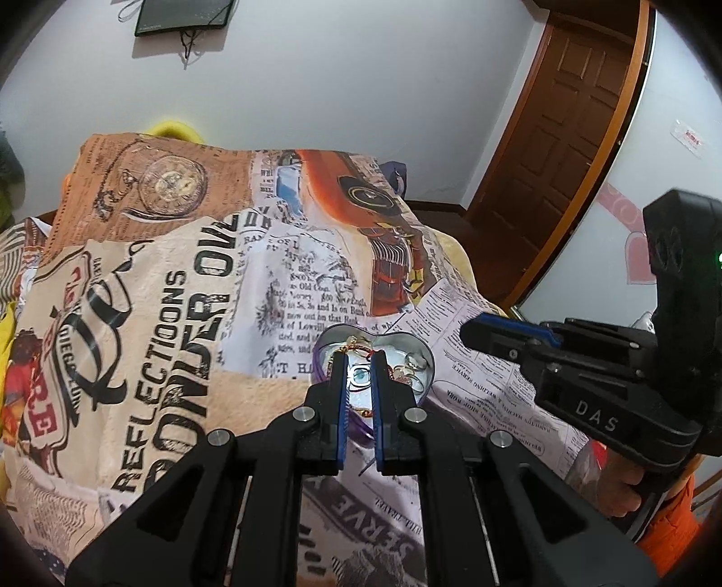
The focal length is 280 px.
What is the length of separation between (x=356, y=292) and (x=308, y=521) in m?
0.22

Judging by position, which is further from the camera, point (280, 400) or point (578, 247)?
point (578, 247)

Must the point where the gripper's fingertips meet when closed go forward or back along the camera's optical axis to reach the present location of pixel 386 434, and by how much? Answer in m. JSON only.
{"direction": "back", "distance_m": 0.057}

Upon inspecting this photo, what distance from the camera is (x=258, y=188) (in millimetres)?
531

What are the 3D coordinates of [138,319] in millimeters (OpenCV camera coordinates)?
(-199, 25, 187)

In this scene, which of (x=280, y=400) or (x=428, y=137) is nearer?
(x=280, y=400)

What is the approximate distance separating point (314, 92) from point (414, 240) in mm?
1082

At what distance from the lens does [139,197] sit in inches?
12.26

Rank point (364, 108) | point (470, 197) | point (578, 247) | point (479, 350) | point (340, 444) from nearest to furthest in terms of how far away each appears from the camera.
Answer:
point (340, 444)
point (479, 350)
point (578, 247)
point (364, 108)
point (470, 197)

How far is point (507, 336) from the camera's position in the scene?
0.13 metres

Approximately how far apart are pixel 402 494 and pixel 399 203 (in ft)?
1.98

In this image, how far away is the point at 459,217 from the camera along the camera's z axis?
2.14 m

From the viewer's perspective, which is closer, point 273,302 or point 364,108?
point 273,302

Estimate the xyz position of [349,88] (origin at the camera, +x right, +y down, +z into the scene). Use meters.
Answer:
(-0.058, -0.993, 1.096)

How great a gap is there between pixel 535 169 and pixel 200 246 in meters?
1.96

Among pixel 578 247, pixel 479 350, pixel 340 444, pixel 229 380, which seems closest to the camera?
pixel 340 444

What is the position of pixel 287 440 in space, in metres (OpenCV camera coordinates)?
(-0.020, 0.041, 0.066)

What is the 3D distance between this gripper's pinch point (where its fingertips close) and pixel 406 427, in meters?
0.06

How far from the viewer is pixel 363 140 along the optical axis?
53.75 inches

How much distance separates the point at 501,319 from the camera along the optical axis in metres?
0.16

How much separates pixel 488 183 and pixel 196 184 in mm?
2010

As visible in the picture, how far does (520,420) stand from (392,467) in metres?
0.23

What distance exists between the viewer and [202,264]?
237 mm

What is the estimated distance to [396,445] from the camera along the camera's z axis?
0.07 meters

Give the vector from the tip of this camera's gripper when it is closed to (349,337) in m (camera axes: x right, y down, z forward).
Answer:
(-0.010, 0.004, 0.105)

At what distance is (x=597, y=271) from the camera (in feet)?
2.71

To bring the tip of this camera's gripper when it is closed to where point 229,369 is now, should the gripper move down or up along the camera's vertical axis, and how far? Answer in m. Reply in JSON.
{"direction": "down", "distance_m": 0.025}
